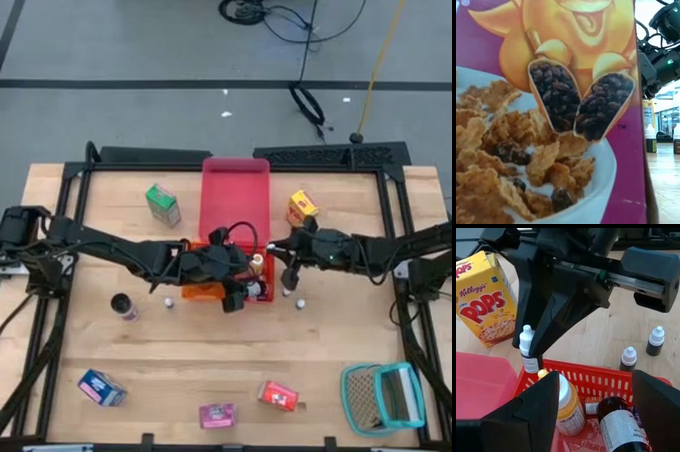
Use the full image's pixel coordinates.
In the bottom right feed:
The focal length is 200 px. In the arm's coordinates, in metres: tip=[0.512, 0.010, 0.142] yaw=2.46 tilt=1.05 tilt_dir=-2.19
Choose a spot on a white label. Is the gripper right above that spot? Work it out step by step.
White label: at (621, 427)
Where the gripper would land: (600, 432)
Gap right in the picture ≈ 0.018 m
Gap up in the picture ≈ 0.000 m
Picture right, in the arm's axes = (cos(yaw), sin(yaw)) = (cos(2.46), sin(2.46)) = (-0.777, 0.630)
Picture up, in the arm's axes = (-sin(yaw), cos(yaw)) = (-0.630, -0.777)
Move = gap right × picture right + gap up × picture up = 0.018 × (-0.777, 0.630) + 0.000 × (-0.630, -0.777) = (-0.014, 0.011) m
New position = tip + move = (0.512, 0.010) + (-0.014, 0.011) = (0.498, 0.021) m
Length of the move = √((-0.014)² + 0.011²) = 0.018 m
Lined up (within 0.02 m)? 0.018 < 0.02, so yes
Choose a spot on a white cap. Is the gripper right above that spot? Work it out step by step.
White cap: at (564, 389)
Where the gripper would land: (600, 432)
Gap right in the picture ≈ -0.024 m
Gap up in the picture ≈ 0.015 m
Picture right, in the arm's axes = (cos(yaw), sin(yaw)) = (cos(2.46), sin(2.46)) = (-0.777, 0.630)
Picture up, in the arm's axes = (-sin(yaw), cos(yaw)) = (-0.630, -0.777)
Move = gap right × picture right + gap up × picture up = -0.024 × (-0.777, 0.630) + 0.015 × (-0.630, -0.777) = (0.009, -0.027) m
New position = tip + move = (0.512, 0.010) + (0.009, -0.027) = (0.521, -0.017) m
Length of the move = √(0.009² + (-0.027)²) = 0.028 m
Lined up (within 0.02 m)? 0.028 ≥ 0.02, so no
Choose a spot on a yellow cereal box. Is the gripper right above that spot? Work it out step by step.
Yellow cereal box: at (481, 296)
Where the gripper would land: (600, 432)
Gap right in the picture ≈ -0.134 m
Gap up in the picture ≈ 0.148 m
Picture right, in the arm's axes = (cos(yaw), sin(yaw)) = (cos(2.46), sin(2.46)) = (-0.777, 0.630)
Picture up, in the arm's axes = (-sin(yaw), cos(yaw)) = (-0.630, -0.777)
Move = gap right × picture right + gap up × picture up = -0.134 × (-0.777, 0.630) + 0.148 × (-0.630, -0.777) = (0.011, -0.199) m
New position = tip + move = (0.512, 0.010) + (0.011, -0.199) = (0.523, -0.189) m
Length of the move = √(0.011² + (-0.199)²) = 0.199 m
Lined up (within 0.02 m)? 0.199 ≥ 0.02, so no
